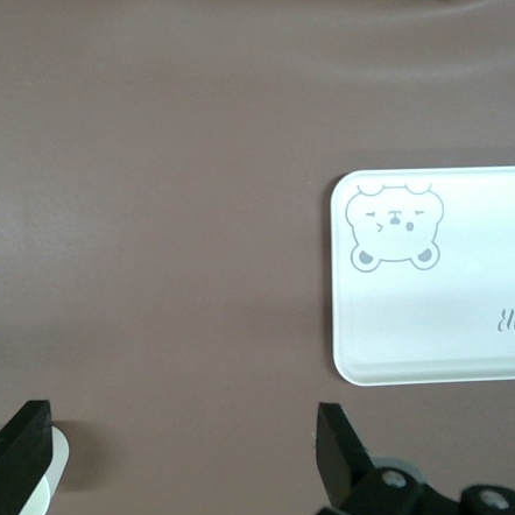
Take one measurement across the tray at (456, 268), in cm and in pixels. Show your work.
True size ~ 22.3 cm
Opposite edges: (454, 169), (460, 380)
Size in pixels = sqrt((460 - 454)**2 + (380 - 169)**2) = 211 px
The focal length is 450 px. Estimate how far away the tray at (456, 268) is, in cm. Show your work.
Depth = focal length * true size / size in pixels = 450 * 22.3 / 211 = 47.6 cm
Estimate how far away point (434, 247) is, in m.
0.47
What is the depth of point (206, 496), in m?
0.48
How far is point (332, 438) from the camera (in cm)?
12.7
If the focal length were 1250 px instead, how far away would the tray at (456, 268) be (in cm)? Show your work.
Depth = focal length * true size / size in pixels = 1250 * 22.3 / 211 = 132.1 cm
